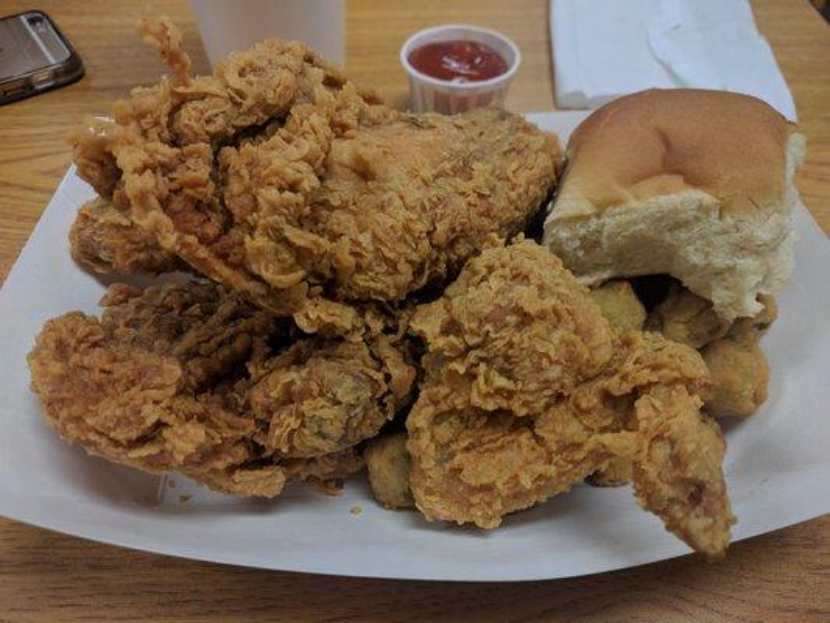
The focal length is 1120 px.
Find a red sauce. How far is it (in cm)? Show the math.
Position in the image: (458, 61)
Endpoints: (408, 58), (506, 64)
Span in the image = √((506 − 408)² + (64 − 58)²) = 98 px
Real span ≈ 4.8 cm
Distance from the camera = focal length × real span / span in the image = 1120 × 4.8 / 98 = 54.9 cm
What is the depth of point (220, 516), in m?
0.387
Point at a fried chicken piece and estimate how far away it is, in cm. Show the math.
Position in the image: (312, 179)
Endpoints: (78, 151), (536, 203)
Span in the image = √((536 − 78)² + (203 − 151)²) = 461 px
Real span ≈ 15.3 cm
Distance from the camera = focal length × real span / span in the image = 1120 × 15.3 / 461 = 37.2 cm
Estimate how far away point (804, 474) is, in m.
0.382
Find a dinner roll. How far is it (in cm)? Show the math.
Position in the image: (681, 195)
Endpoints: (559, 189), (799, 201)
Span in the image = √((799 − 559)² + (201 − 189)²) = 240 px
Real span ≈ 8.6 cm
Distance from the camera = focal length × real span / span in the image = 1120 × 8.6 / 240 = 40.1 cm
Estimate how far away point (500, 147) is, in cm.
41.0
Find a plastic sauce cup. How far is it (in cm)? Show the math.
Position in the image: (458, 91)
Endpoints: (410, 81), (520, 58)
Span in the image = √((520 − 410)² + (81 − 58)²) = 112 px
Real span ≈ 5.3 cm
Distance from the camera = focal length × real span / span in the image = 1120 × 5.3 / 112 = 53.0 cm
